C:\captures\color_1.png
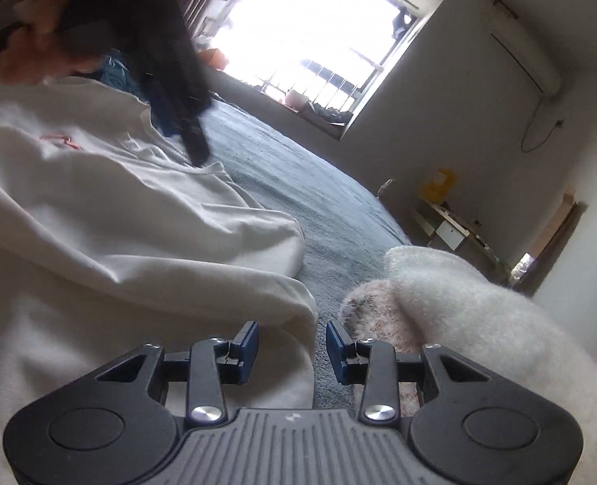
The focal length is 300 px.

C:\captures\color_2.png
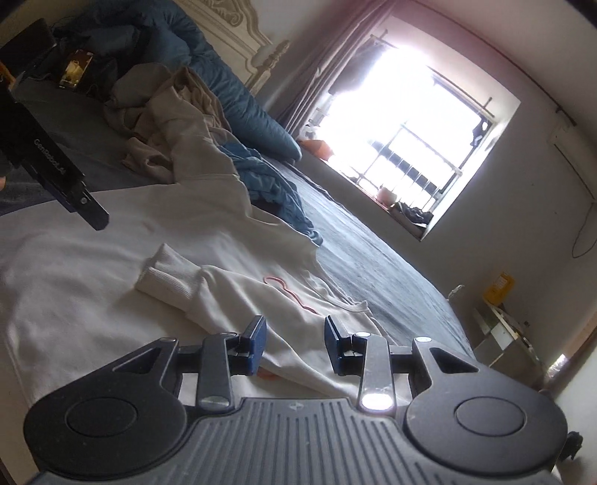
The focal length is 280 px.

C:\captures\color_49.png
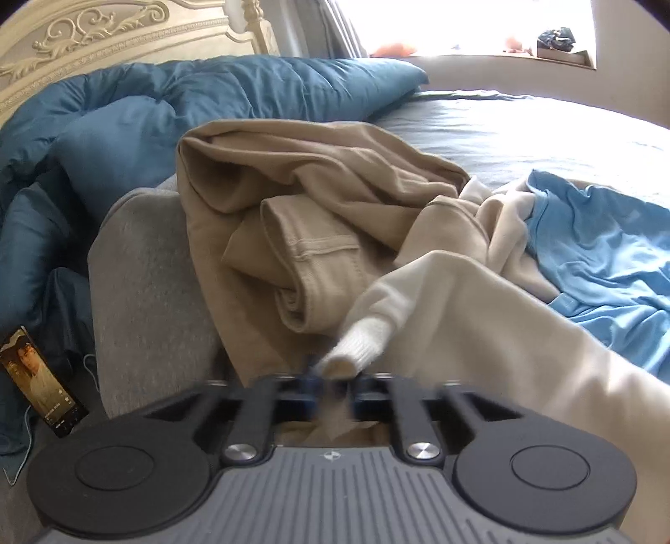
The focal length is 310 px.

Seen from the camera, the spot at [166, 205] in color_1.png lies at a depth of 0.19 m.
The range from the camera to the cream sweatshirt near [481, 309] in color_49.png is 0.16 m.
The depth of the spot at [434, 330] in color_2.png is 0.75 m.
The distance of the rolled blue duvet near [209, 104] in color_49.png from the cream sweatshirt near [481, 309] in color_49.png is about 0.51 m.
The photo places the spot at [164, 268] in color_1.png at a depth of 0.13 m.
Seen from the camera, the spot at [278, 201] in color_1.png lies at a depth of 0.44 m.
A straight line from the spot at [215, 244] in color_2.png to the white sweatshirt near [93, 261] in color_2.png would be 0.19 m long.
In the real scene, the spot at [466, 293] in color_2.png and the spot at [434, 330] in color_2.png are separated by 1.55 m, point to point.
